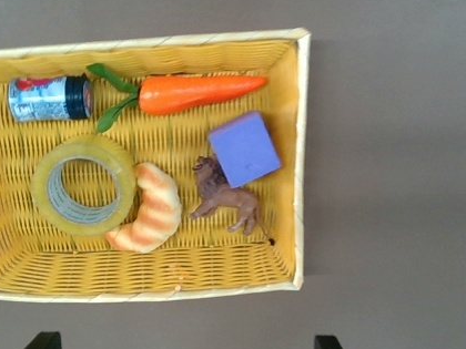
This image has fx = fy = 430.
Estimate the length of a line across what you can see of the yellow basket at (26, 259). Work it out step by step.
True size ~ 28.9 cm
Edge pixels: (114, 41), (131, 299)
Size in pixels = sqrt((131 - 114)**2 + (299 - 41)**2) = 259 px
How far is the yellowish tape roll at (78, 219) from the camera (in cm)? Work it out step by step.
True size ~ 11.4 cm
Edge pixels: (31, 185), (134, 185)
Size in pixels = 134 - 31 = 103 px
Depth = focal length * true size / size in pixels = 430 * 11.4 / 103 = 47.6 cm
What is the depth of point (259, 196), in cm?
53.0
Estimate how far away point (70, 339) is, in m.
0.60
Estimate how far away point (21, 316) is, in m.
0.59
